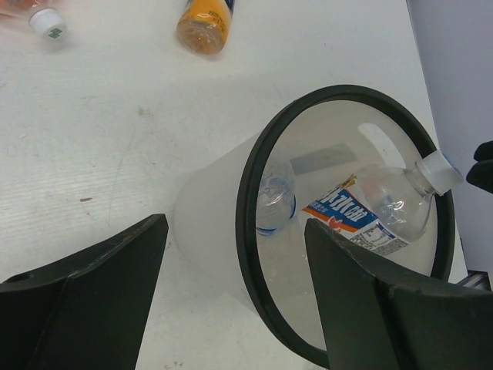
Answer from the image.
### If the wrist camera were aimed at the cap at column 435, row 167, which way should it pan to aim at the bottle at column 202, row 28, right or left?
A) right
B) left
B

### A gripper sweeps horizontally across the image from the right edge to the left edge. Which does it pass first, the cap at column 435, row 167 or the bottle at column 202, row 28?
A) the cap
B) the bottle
A

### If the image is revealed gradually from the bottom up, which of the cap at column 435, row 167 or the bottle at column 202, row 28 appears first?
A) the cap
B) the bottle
A

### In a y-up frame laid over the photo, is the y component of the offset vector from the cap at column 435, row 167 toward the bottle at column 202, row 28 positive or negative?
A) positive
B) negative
A

